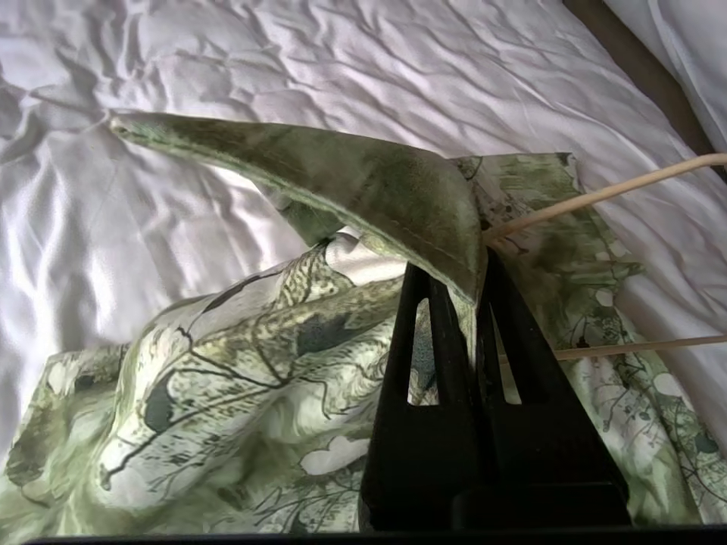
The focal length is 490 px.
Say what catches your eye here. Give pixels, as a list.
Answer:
- shirt (241, 364)

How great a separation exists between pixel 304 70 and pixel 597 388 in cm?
42.5

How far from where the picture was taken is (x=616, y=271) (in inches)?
17.36

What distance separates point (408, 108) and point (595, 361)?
314 mm

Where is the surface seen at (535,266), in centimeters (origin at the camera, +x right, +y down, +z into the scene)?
(15.8, -0.5, 43.5)

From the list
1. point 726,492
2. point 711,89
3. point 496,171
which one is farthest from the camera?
point 711,89

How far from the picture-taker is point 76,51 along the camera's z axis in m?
0.495

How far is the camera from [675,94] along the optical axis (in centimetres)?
102.8

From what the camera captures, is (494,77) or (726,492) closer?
(726,492)

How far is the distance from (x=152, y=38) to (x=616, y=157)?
1.690 ft

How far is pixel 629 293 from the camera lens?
0.455 m

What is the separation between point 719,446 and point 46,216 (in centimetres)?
57.8

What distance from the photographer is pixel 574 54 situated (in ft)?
1.974

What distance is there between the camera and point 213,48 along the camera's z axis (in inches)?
20.53

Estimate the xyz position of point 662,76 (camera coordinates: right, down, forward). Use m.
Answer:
(0.672, -0.444, 1.040)

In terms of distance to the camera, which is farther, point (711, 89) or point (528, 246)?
point (711, 89)

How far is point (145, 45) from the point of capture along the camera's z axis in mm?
512

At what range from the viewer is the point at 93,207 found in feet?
1.340
